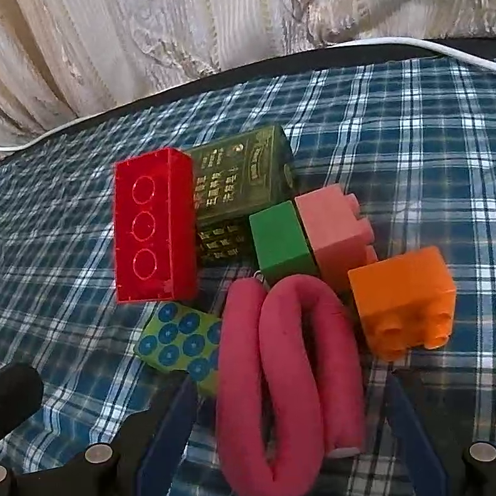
| the green brick located at (282, 249) aperture needed | 1.9 centimeters |
| the green brick located at (282, 249) z-depth | 14.2 centimeters |
| point-to-point distance the green brick located at (282, 249)–the pink brick located at (341, 238) | 2.2 centimeters |
| greater camera distance (the pink brick located at (341, 238), the dark green box located at (244, 175)) | The dark green box |
